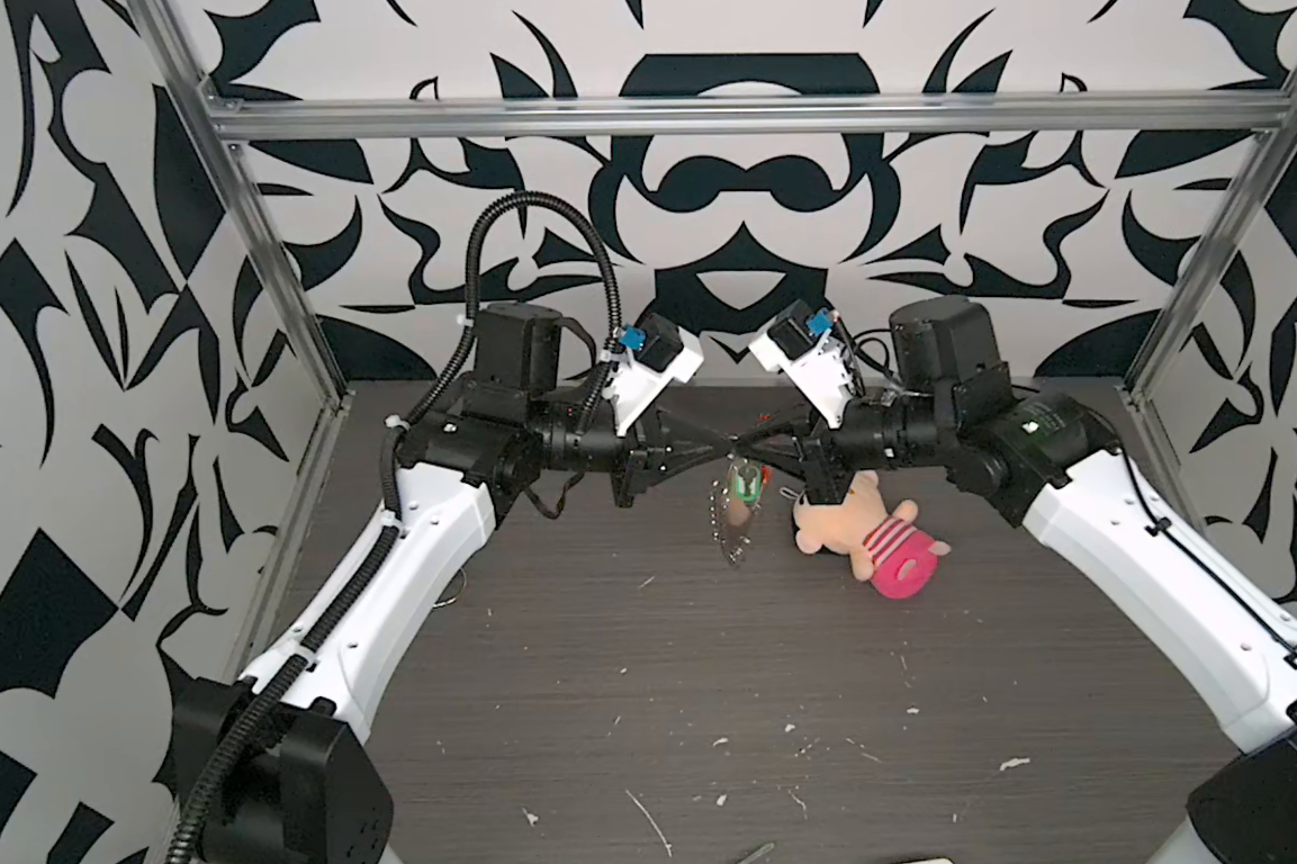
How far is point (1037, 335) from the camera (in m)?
1.23
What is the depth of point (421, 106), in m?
0.96
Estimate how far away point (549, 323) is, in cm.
63.5
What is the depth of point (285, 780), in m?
0.43
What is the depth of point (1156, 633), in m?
0.50
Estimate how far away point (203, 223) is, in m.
1.01
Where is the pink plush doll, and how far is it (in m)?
(886, 550), 0.987 m
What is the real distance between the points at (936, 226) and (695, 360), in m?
0.60
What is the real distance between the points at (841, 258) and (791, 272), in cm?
7.0
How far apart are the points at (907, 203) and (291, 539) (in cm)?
91.2
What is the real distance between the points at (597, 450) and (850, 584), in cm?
46.3
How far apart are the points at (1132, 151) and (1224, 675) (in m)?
0.78
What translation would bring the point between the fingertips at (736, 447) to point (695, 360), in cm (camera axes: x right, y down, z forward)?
-3.4, -6.4, -7.9
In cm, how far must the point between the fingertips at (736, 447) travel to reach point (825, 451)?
10.8
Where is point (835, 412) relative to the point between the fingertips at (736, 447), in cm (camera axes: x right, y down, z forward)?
7.2, -2.4, -8.0
